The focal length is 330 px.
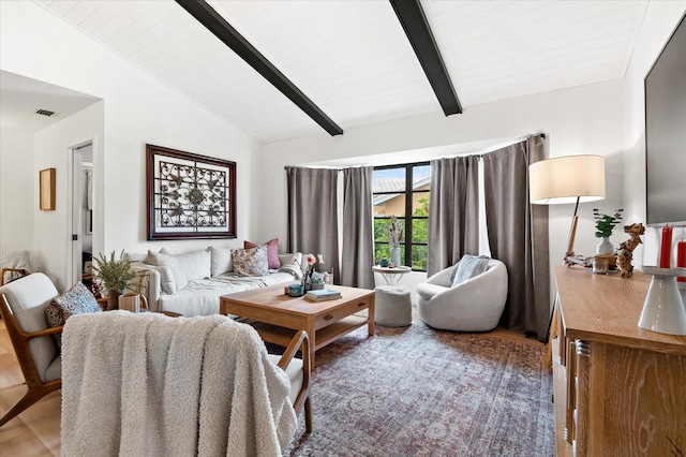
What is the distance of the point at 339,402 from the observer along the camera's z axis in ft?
6.80

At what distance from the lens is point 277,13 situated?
9.37 ft

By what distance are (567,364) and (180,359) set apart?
153cm

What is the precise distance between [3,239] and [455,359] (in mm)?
5927

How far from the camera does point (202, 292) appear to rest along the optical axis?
11.2 feet

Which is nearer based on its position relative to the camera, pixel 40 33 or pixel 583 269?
pixel 583 269

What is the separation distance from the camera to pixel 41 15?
10.1 ft

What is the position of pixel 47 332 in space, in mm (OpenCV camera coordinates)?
(-1565, 548, 1760)

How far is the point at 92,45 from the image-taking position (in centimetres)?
346

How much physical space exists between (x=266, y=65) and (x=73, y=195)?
9.71ft

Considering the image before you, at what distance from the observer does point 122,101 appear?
3715 mm

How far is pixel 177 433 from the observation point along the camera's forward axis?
1.05 meters

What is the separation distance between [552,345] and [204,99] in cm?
463

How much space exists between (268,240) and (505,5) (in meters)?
4.21

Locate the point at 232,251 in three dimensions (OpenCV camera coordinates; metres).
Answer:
(-1.53, 0.32, 4.57)

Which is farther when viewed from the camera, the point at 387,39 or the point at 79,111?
the point at 79,111

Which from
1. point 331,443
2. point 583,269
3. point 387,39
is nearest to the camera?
point 331,443

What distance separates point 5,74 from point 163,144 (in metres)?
1.44

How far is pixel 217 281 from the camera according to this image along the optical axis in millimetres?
3908

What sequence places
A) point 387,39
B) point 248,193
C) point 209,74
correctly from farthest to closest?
point 248,193, point 209,74, point 387,39

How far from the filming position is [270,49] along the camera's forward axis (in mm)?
3281

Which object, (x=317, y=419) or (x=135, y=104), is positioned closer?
(x=317, y=419)

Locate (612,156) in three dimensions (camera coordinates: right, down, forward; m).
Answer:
(2.39, -0.64, 2.95)
